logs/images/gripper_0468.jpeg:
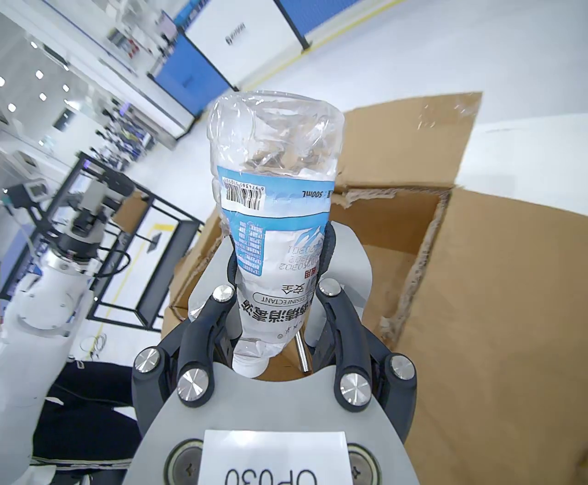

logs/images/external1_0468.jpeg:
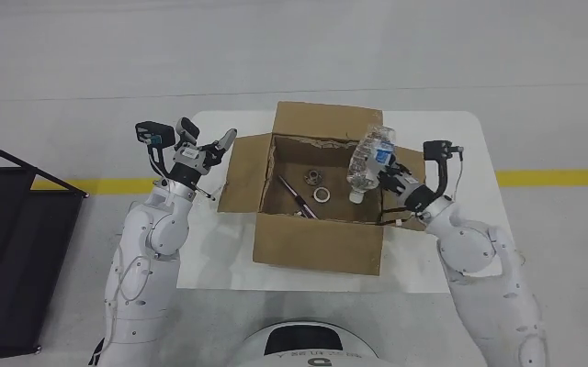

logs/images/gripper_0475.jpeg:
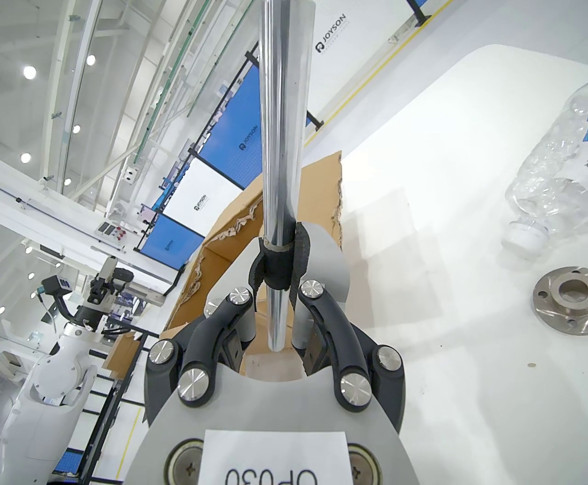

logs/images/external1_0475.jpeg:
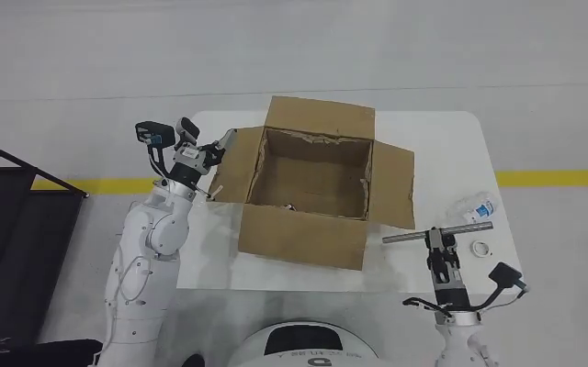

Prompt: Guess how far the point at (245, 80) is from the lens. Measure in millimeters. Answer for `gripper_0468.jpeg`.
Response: I'd say 3173 millimetres.

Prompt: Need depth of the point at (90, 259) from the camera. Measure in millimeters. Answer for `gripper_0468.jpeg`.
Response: The camera is 360 millimetres from the point at (90, 259).

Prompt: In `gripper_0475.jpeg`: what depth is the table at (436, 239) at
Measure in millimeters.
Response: Approximately 276 millimetres.

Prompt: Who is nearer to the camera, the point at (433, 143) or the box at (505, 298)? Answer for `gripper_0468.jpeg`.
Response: Going with the box at (505, 298).

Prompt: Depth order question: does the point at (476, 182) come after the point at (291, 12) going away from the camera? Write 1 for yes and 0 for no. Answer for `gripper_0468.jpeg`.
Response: 0

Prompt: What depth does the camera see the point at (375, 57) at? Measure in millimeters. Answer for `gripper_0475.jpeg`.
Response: Maybe 2280 millimetres.

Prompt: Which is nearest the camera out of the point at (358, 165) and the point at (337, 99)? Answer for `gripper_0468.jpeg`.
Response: the point at (358, 165)

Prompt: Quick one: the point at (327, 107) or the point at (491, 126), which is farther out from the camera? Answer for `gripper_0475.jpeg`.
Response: I think the point at (327, 107).

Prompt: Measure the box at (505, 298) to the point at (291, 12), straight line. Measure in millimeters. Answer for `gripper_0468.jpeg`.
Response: Just about 3246 millimetres.

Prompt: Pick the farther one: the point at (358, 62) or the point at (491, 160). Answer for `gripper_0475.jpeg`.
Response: I think the point at (358, 62).

